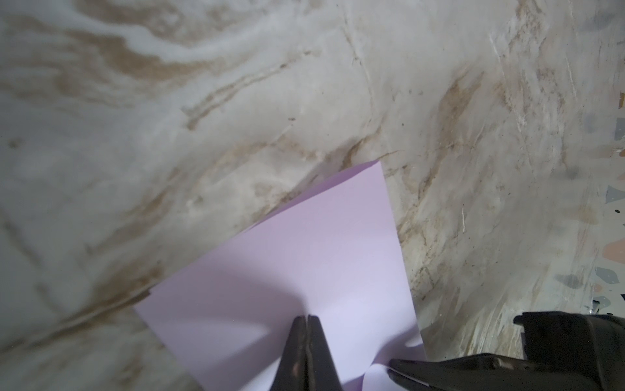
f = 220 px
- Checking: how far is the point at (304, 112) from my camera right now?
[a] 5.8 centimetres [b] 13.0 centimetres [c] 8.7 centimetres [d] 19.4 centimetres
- c
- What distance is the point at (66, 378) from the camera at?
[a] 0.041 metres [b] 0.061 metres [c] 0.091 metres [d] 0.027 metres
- b
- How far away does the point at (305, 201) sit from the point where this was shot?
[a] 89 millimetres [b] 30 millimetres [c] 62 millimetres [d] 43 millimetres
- a
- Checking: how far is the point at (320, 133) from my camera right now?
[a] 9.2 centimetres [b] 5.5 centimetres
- a
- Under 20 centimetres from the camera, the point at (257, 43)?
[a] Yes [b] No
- a
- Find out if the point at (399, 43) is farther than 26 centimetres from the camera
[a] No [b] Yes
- a
